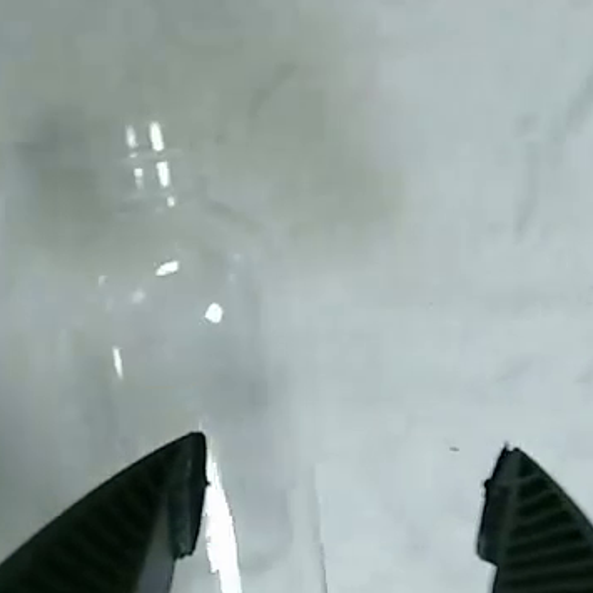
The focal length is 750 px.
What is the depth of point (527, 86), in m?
0.154
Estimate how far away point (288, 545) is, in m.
0.183
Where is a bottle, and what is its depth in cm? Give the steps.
Pixel: (181, 358)
Edge pixels: (90, 433), (287, 394)
Apparent size = sqrt((287 - 90)**2 + (433 - 394)**2) = 201 px
Physical size ~ 4.7 cm
Distance = focal length * physical size / apparent size = 750 * 4.7 / 201 = 17.5 cm
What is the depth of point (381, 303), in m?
0.167
